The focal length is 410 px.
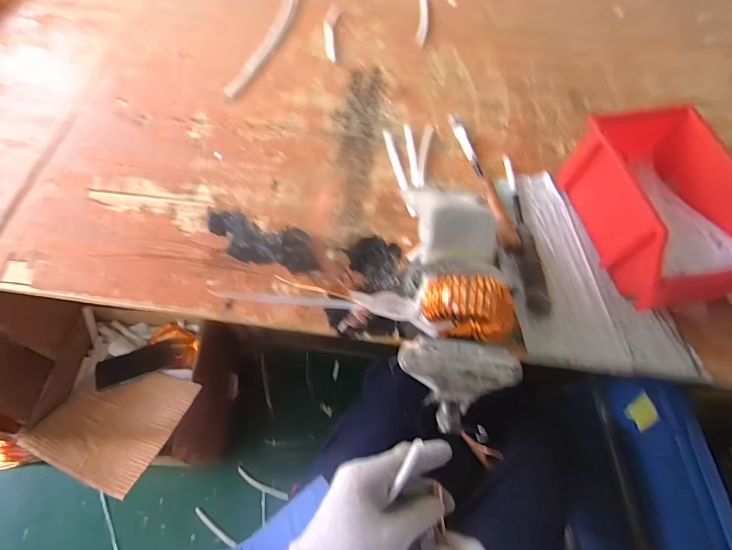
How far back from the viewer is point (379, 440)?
585mm

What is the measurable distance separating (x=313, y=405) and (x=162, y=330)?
0.467 metres

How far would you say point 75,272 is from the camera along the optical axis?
1.729 feet

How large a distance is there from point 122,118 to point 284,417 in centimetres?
86.3

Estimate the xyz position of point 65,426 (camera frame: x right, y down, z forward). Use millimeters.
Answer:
(-642, 323, 850)

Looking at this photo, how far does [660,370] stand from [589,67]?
57.9 centimetres

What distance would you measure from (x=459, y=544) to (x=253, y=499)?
0.867 meters

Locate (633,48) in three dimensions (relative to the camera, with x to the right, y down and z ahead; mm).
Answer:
(546, -464, 851)

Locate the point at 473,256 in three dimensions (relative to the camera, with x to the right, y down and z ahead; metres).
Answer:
(0.112, -0.020, 0.435)

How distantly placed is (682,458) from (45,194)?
0.977 m

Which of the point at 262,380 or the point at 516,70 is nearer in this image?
the point at 516,70

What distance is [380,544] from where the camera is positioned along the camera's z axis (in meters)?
0.330

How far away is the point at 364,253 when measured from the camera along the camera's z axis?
0.563 meters

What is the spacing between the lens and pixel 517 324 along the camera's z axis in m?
0.530

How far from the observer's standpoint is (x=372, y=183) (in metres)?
0.613

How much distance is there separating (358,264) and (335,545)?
324mm

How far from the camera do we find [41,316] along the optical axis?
86.8 cm

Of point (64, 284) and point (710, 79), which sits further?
point (710, 79)

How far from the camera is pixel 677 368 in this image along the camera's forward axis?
0.500 metres

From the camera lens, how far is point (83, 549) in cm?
100.6

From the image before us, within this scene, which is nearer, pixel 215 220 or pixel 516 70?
pixel 215 220

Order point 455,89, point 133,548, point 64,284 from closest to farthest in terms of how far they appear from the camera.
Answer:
point 64,284 → point 455,89 → point 133,548

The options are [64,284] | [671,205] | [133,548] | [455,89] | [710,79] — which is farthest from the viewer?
[133,548]
